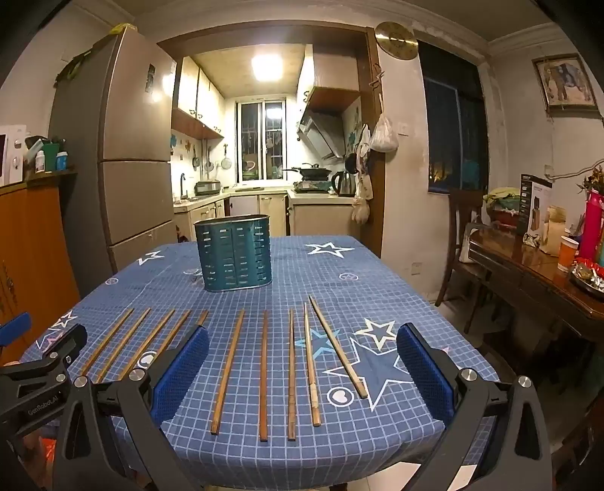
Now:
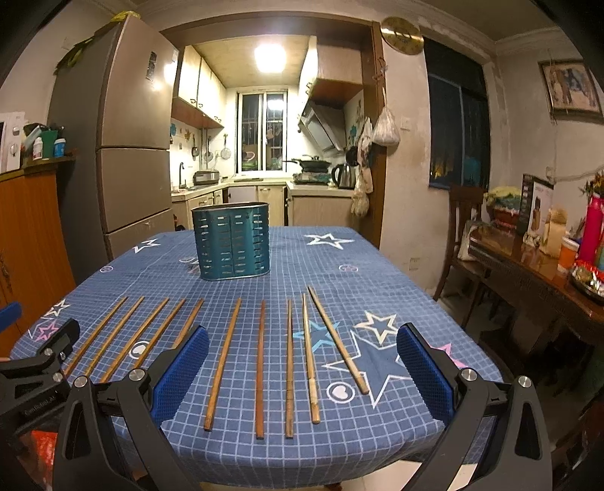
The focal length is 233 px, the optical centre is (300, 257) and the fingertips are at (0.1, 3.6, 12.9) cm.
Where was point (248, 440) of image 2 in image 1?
[253, 443]
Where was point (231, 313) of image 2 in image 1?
[235, 323]
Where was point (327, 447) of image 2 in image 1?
[327, 448]
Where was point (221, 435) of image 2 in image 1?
[227, 438]
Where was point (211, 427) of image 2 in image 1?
[218, 431]
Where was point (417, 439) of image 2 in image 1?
[414, 440]
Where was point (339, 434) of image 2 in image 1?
[339, 436]
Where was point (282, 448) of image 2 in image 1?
[284, 449]
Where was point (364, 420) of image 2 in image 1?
[363, 423]
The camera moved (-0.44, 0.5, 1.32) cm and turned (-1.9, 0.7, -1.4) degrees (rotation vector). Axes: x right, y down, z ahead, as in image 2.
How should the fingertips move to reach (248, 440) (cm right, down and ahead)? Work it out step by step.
In image 1: (253, 443)
Lens distortion: too large to triangulate
Depth: about 15.0 cm
Right of the camera: about -4.5 cm
Down from the camera: about 15.7 cm
Offset = (right, down, depth) - fingertips = (-4.5, 15.7, 15.0) - (0.1, 3.6, 12.9) = (-4.6, 12.1, 2.1) cm
Would the fingertips close on that exact spot? no
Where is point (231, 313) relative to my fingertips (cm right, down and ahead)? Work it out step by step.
In image 1: (235, 323)
Lens distortion: small
Without the rotation = (235, 323) rotated by (1.9, -0.7, 1.4) degrees = (231, 313)
Disparity in x = 231 - 231 = 0 px, too small to triangulate
Depth: about 33.9 cm
Right of the camera: about -10.7 cm
Down from the camera: about 8.6 cm
Offset = (right, down, depth) - fingertips = (-10.7, 8.6, 33.9) - (0.1, 3.6, 12.9) = (-10.8, 5.0, 21.0) cm
Would the fingertips close on that exact spot? no
